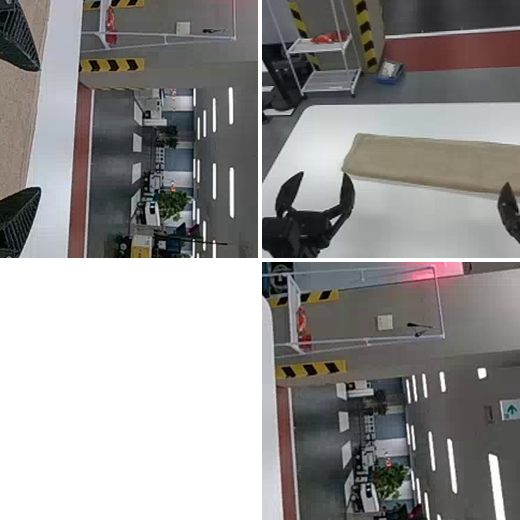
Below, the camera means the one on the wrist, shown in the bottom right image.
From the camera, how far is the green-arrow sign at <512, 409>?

About 3.10 m

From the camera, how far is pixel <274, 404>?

About 0.56 m

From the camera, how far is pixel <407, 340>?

About 2.08 m

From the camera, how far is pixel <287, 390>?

About 2.96 m

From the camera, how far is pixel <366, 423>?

About 10.54 m

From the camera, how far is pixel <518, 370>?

About 3.24 m

